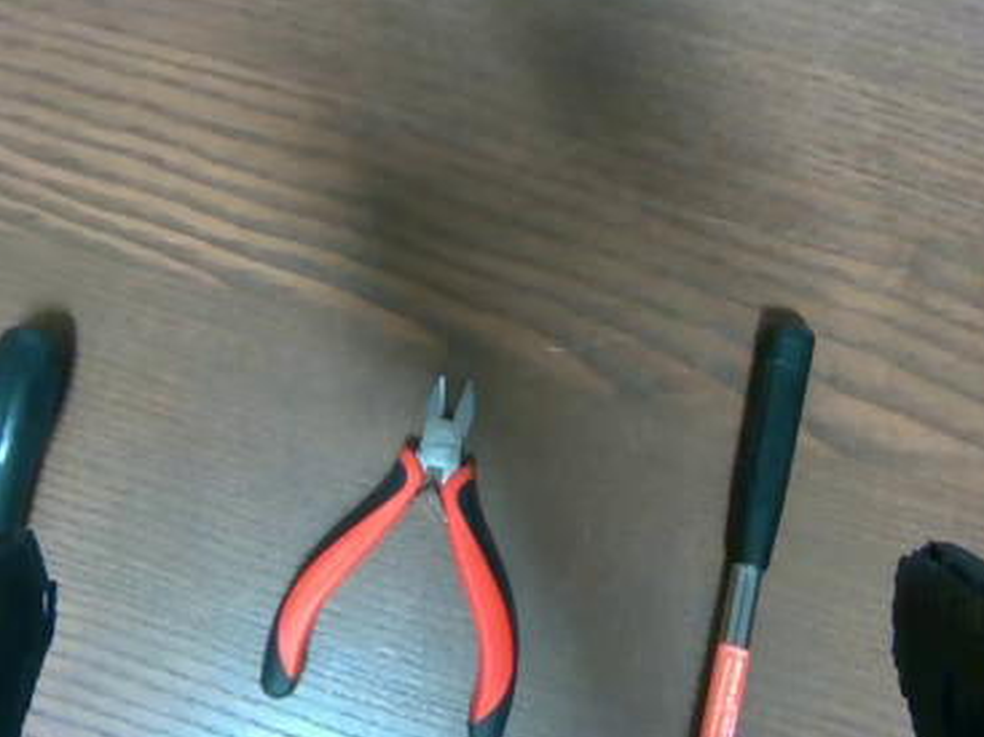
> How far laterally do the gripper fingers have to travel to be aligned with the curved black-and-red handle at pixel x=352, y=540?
Left: 3.8 centimetres
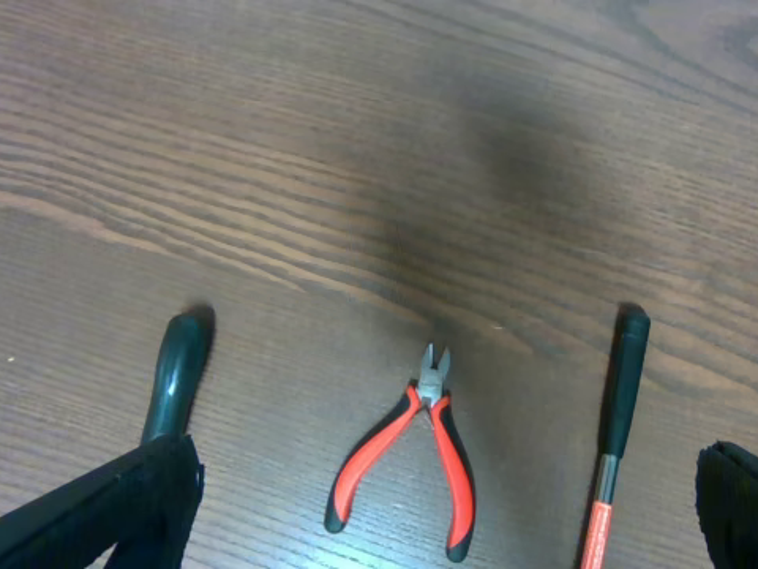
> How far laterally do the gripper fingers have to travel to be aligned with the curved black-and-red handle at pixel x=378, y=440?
Left: 3.8 centimetres
